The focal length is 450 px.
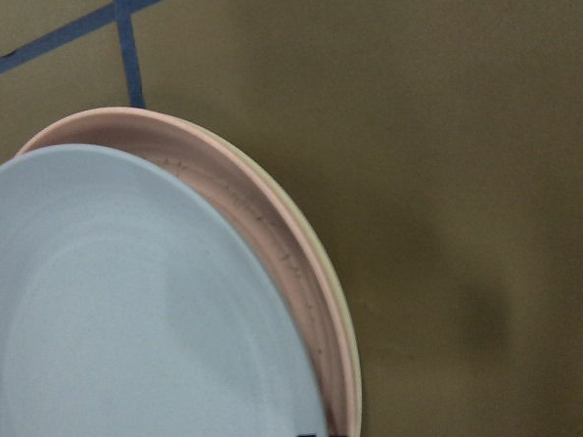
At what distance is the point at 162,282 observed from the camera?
0.194 metres

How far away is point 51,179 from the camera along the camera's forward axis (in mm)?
195

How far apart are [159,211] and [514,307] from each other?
0.141 meters

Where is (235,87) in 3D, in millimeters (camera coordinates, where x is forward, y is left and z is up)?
(207, 26, 60)

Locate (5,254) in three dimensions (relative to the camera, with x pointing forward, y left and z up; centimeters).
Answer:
(21.9, 14.0, -1.8)

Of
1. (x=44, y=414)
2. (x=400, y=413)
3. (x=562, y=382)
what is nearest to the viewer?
(x=562, y=382)

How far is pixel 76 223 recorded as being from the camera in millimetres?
204

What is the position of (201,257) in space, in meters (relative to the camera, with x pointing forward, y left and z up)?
(0.184, 0.037, -0.016)

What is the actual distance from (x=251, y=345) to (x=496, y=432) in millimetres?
98

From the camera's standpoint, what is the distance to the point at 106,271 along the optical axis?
205 millimetres

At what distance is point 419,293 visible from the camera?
178 mm

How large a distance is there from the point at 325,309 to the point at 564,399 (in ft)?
0.296

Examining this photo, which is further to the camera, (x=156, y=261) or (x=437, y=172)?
(x=156, y=261)

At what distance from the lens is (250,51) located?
0.202 m

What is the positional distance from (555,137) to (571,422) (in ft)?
0.332

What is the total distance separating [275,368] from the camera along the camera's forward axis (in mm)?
175

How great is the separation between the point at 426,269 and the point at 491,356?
3.9cm

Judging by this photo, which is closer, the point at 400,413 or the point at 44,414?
the point at 400,413

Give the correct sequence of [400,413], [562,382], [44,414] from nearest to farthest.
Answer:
[562,382] → [400,413] → [44,414]

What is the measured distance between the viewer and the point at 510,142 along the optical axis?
163mm

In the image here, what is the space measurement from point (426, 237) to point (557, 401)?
7.4 centimetres

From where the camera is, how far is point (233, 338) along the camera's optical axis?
0.601 ft
